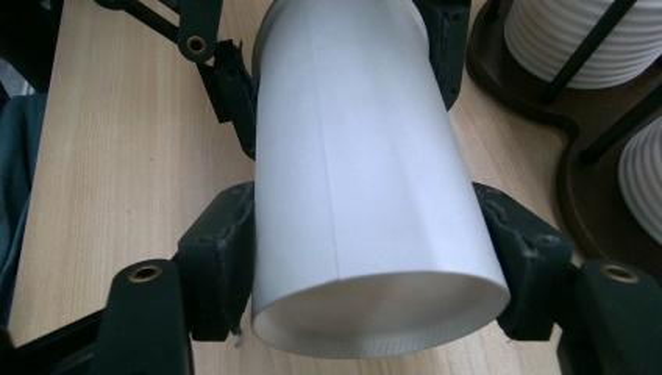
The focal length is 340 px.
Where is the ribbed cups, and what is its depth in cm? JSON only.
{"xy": [576, 39], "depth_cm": 15.4}
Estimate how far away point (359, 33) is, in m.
0.087
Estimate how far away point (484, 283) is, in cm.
6.5
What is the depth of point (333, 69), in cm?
8.2
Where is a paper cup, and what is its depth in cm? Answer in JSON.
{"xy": [367, 171], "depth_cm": 6.8}
